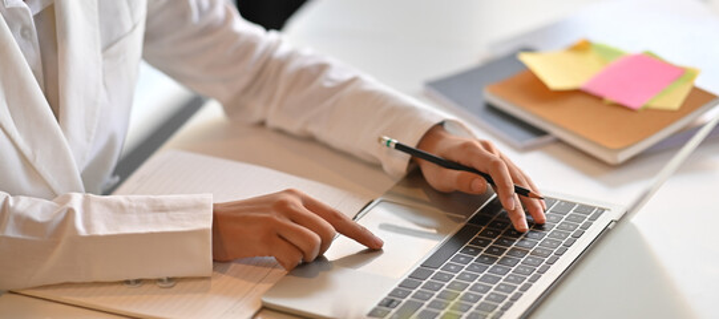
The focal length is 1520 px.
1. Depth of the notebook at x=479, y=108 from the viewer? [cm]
around 146 cm
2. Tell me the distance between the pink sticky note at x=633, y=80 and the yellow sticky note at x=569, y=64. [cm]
around 7 cm
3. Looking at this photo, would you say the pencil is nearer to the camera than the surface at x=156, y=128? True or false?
true
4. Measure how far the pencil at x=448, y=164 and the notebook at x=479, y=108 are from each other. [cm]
around 19 cm
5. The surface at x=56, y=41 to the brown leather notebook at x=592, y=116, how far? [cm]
around 48 cm
